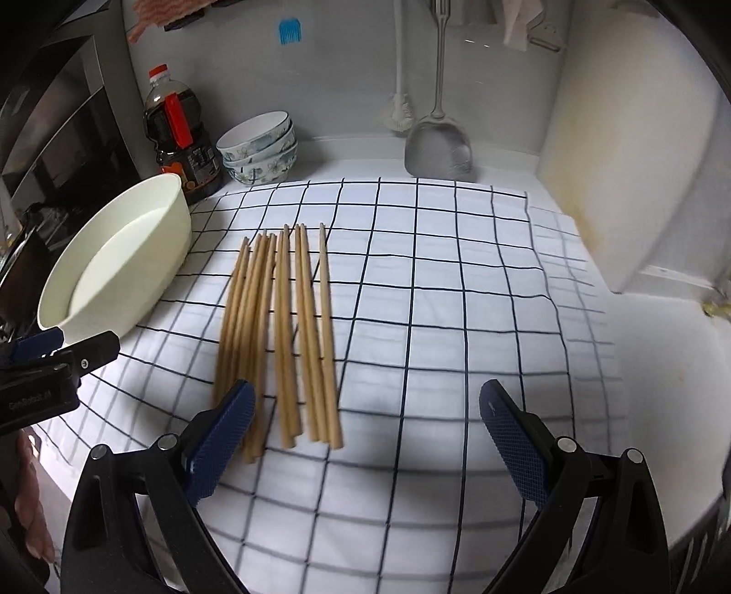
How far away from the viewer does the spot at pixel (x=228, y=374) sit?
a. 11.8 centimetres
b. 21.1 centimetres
b. 21.1 centimetres
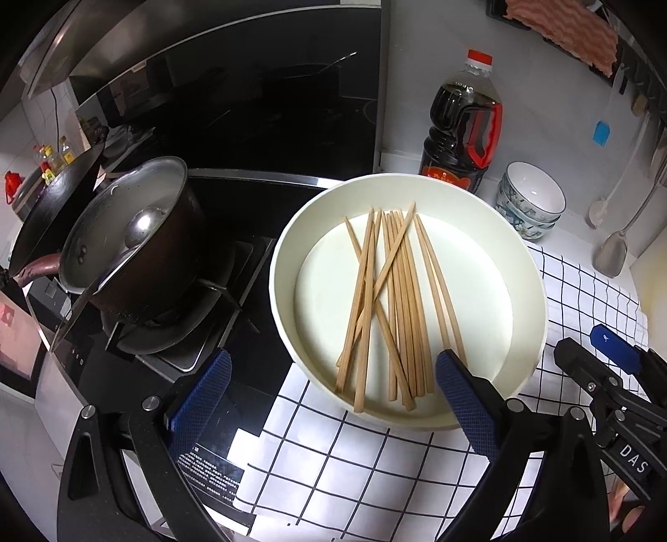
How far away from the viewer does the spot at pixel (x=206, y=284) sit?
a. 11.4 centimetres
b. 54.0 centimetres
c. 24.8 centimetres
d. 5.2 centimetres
c. 24.8 centimetres
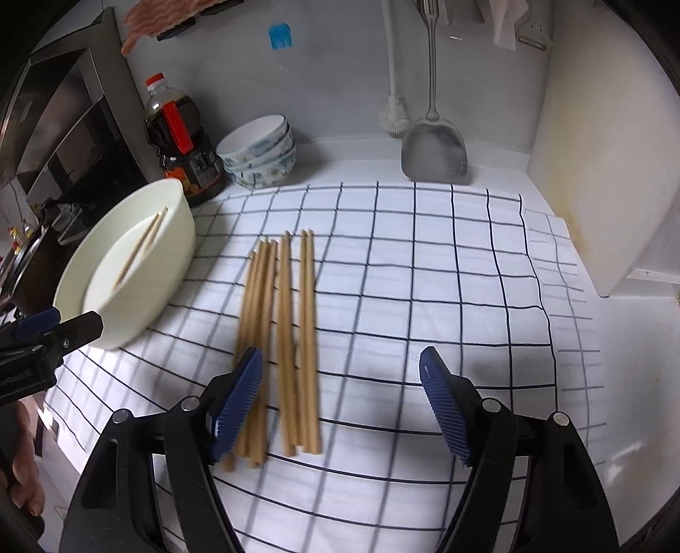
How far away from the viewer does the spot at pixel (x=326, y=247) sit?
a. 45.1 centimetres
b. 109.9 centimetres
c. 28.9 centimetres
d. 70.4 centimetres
c. 28.9 centimetres
